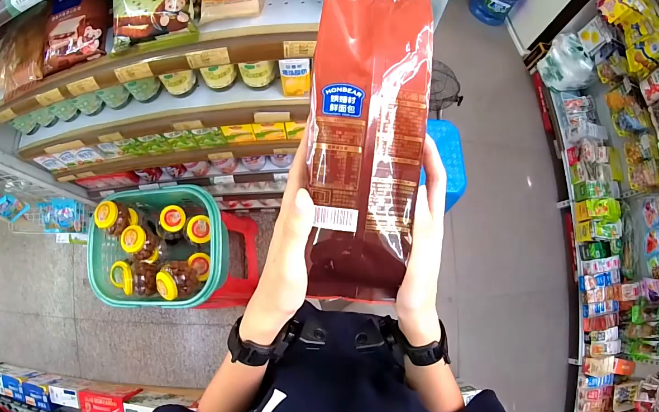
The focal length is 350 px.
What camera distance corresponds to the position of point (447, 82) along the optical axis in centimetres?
135.0

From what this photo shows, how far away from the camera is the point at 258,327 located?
28.6 cm

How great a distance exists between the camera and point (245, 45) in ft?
1.409

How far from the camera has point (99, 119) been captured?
1.937 feet

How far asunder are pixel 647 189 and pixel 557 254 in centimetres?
65.4

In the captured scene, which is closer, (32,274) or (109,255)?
(109,255)

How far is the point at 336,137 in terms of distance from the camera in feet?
0.745

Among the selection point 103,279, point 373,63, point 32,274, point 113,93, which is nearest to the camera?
point 373,63

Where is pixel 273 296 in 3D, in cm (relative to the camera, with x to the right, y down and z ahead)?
(-4.4, 7.0, 26.2)

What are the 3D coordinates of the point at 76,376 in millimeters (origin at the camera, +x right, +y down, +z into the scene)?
(-1387, 861, 1314)

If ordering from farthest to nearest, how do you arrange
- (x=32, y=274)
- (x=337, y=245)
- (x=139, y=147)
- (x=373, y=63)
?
(x=32, y=274), (x=139, y=147), (x=337, y=245), (x=373, y=63)

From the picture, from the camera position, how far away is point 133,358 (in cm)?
135.3

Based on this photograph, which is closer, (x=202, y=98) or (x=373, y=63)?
(x=373, y=63)

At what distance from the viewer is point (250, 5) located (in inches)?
14.84

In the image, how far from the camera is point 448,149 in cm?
113.6

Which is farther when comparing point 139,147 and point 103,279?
point 103,279

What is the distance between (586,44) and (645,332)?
4.921 feet

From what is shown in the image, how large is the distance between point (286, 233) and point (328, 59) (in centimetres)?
12.3

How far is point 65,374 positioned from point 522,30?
3.434 meters

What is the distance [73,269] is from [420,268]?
190.5 centimetres

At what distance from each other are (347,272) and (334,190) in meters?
0.067

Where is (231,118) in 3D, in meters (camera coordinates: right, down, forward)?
(-0.184, -0.168, 0.619)

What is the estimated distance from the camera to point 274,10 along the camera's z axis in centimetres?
41.4
